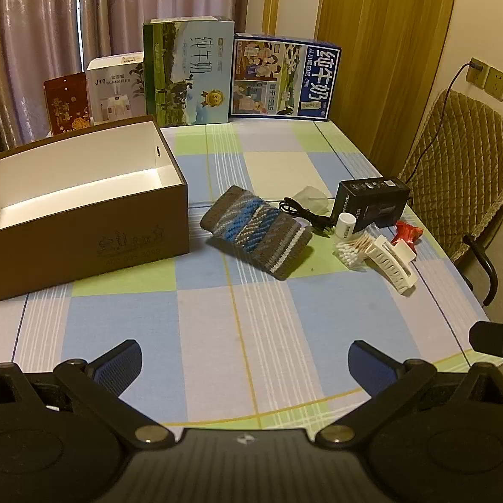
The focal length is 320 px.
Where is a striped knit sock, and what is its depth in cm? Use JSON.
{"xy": [240, 217], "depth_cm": 42.7}
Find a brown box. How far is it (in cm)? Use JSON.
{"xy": [27, 207], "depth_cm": 48.3}
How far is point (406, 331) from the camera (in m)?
0.375
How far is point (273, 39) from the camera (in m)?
0.618
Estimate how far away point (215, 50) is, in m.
0.585
